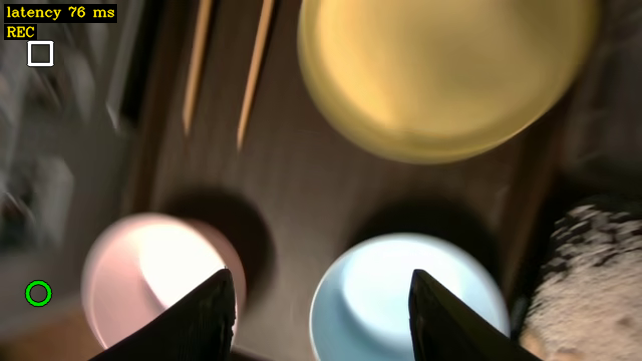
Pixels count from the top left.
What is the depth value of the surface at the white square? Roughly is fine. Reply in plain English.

About 188 mm.

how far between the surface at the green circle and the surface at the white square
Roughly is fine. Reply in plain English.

The distance is about 168 mm.

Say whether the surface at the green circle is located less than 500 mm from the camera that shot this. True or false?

True.

